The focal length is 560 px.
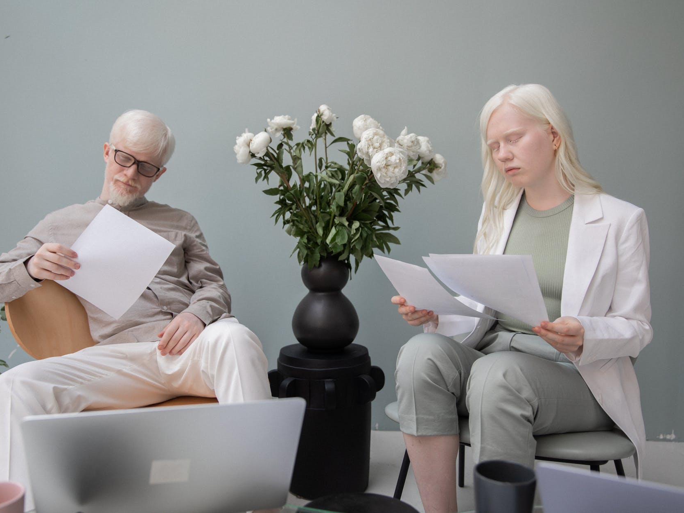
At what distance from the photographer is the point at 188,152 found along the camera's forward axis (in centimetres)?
244

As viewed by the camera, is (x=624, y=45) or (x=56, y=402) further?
(x=624, y=45)

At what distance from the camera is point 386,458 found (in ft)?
7.31

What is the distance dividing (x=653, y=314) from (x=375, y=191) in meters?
1.41

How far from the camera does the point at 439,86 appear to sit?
2.40m

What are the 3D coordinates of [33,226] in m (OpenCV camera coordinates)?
(-1.37, -0.13, 2.49)

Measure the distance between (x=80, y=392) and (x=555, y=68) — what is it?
215 cm

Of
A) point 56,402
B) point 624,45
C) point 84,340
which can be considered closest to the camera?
point 56,402

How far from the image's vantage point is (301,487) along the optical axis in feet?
6.04

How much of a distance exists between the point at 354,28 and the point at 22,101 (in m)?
1.46

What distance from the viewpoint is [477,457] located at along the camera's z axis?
4.38 ft

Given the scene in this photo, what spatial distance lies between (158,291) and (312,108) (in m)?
1.10

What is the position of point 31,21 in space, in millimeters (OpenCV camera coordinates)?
(-1322, -998, 2378)

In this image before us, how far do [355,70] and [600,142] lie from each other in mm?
1077

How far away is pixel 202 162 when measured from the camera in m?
2.45

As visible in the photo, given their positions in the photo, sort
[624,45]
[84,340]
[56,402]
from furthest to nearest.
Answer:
[624,45] > [84,340] > [56,402]

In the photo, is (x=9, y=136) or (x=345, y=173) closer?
(x=345, y=173)

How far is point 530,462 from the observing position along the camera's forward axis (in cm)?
128

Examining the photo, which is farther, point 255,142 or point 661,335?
point 661,335

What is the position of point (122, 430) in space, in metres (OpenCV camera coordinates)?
(-0.28, 0.22, 0.72)

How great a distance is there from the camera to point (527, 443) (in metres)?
1.30

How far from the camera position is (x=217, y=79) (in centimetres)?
242

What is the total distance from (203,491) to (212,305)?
0.97m
